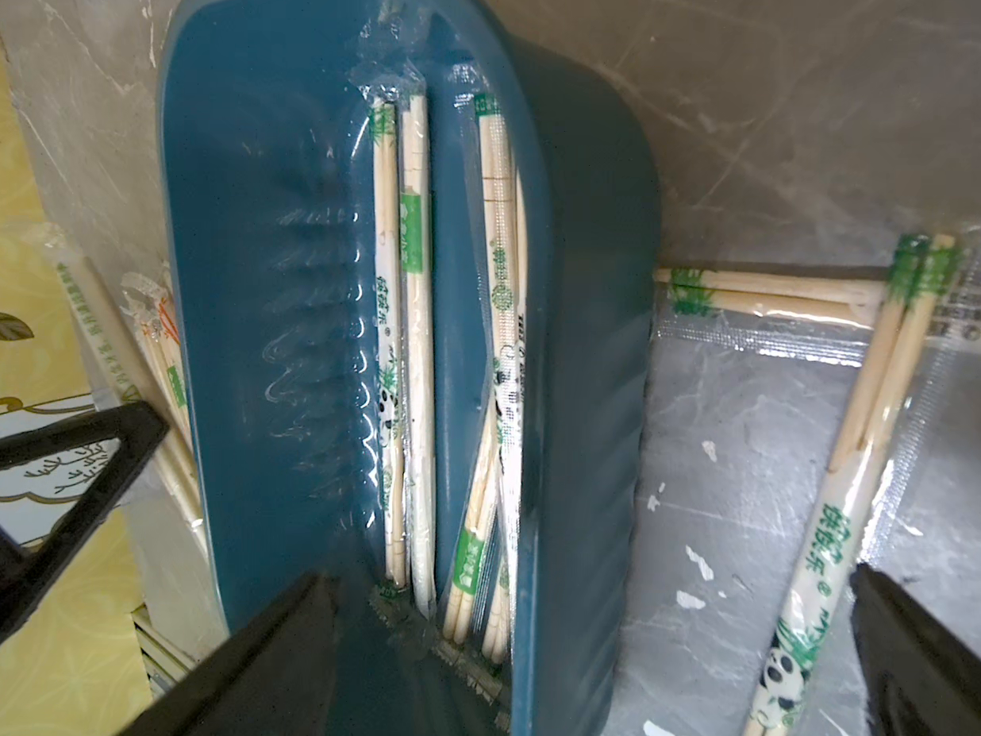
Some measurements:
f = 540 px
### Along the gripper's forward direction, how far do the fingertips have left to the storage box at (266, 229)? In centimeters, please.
11.7 centimeters

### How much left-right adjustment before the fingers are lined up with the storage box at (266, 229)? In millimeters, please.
111 millimeters left

